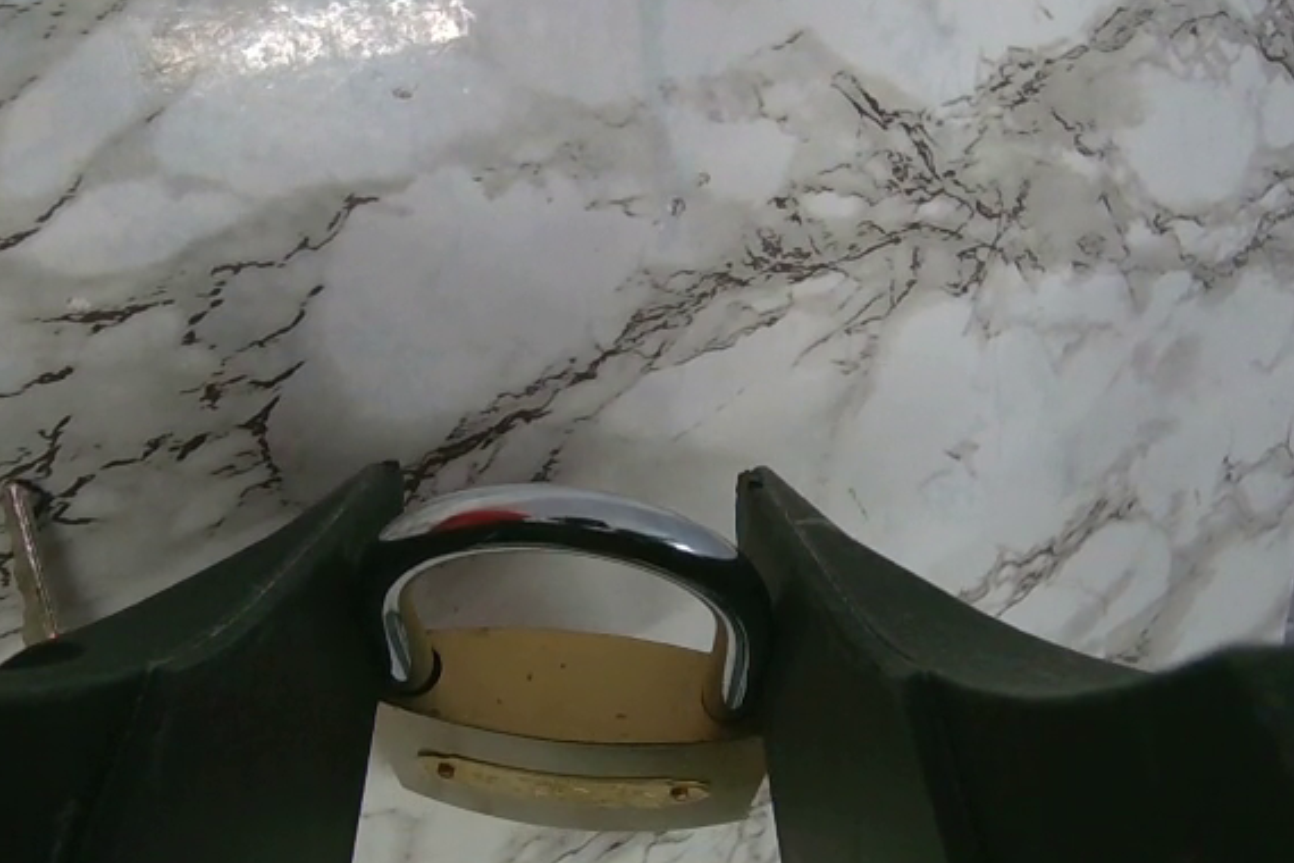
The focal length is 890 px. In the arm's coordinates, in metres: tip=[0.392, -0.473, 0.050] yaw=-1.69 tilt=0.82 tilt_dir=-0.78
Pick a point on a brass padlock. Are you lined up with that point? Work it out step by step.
Brass padlock: pixel (582, 730)
Where the gripper would land if it went straight down: (500, 439)
Offset right in the picture: about -0.014 m, ignoring height (the point only appears right of the landing spot because of the viewpoint)
Offset up in the picture: about -0.027 m
Picture right, in the arm's axes = (cos(yaw), sin(yaw)) = (cos(-1.69), sin(-1.69)) = (-0.119, -0.993)
Picture up, in the arm's axes = (-sin(yaw), cos(yaw)) = (0.993, -0.119)
Move = offset right * picture right + offset up * picture up = -0.014 * (-0.119, -0.993) + (-0.027) * (0.993, -0.119) = (-0.025, 0.017) m
Target = tip + move = (0.392, -0.473) + (-0.025, 0.017) = (0.367, -0.456) m
Length of the move = sqrt((-0.025)^2 + 0.017^2) = 0.030 m
Lined up (within 0.02 m)? 0.030 >= 0.02, so no
